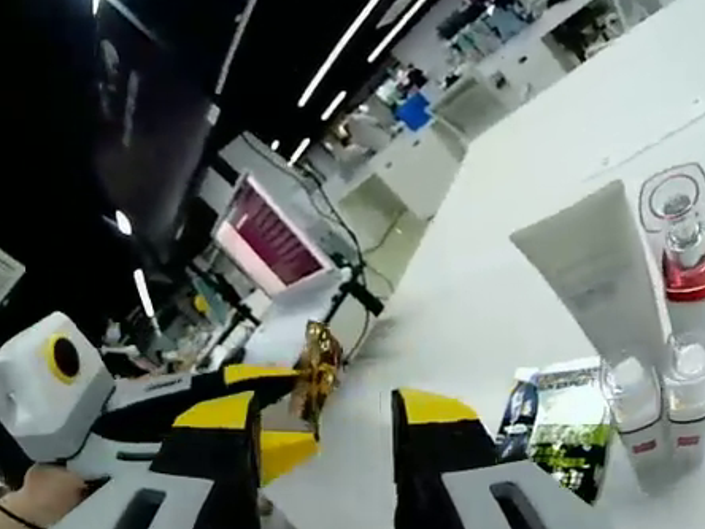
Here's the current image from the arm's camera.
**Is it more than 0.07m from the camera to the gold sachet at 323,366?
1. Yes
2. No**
1. Yes

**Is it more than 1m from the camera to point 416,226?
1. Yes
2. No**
1. Yes

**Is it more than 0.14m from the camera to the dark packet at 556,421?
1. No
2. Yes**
2. Yes

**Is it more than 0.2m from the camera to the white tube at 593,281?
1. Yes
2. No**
2. No

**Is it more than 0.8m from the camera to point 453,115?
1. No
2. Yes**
2. Yes

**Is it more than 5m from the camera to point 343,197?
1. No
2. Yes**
1. No

